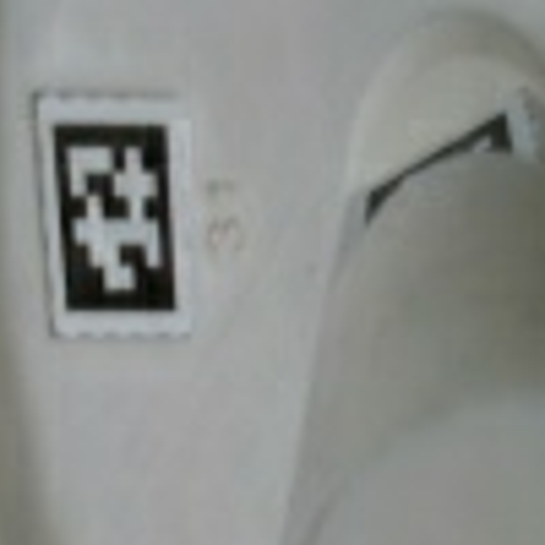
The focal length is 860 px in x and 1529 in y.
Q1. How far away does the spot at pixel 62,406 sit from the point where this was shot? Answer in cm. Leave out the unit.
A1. 17.7

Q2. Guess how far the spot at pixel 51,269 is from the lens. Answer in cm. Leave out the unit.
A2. 17.3

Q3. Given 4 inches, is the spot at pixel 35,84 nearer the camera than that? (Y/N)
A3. N.

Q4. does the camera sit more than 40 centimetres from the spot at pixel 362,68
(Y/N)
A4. N.

